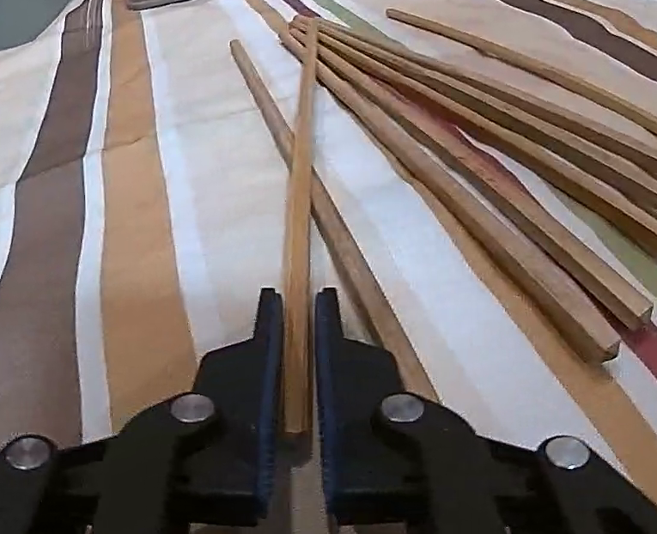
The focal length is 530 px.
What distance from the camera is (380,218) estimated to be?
16.1cm

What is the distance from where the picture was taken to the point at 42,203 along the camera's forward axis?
0.181 m

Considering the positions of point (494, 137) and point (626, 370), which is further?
point (494, 137)

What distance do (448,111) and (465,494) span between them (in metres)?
0.167

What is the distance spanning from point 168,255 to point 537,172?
4.88 inches

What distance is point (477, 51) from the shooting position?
0.800 ft

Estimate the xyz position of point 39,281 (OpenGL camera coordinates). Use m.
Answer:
(-0.091, -0.007, -0.151)

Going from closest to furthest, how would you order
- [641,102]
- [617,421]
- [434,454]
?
[434,454]
[617,421]
[641,102]

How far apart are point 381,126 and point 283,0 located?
7.79 inches

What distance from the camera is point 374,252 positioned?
0.150 meters

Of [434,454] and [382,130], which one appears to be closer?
[434,454]

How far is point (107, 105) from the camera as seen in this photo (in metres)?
0.240

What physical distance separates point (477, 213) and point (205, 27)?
244mm

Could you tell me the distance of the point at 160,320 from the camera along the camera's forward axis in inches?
5.43

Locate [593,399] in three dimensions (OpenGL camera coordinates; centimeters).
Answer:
(6.1, -3.3, -10.9)

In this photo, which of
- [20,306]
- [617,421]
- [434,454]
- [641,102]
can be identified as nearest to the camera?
[434,454]

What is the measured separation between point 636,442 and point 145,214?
0.526 ft

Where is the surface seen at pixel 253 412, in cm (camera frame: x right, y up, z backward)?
(-1.1, -2.2, -7.7)

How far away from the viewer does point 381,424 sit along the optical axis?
0.075 meters

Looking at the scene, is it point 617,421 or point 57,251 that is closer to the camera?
point 617,421

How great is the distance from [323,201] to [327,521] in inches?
3.96

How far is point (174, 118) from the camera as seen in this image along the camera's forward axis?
22.0cm

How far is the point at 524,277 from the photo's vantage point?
13.4 centimetres
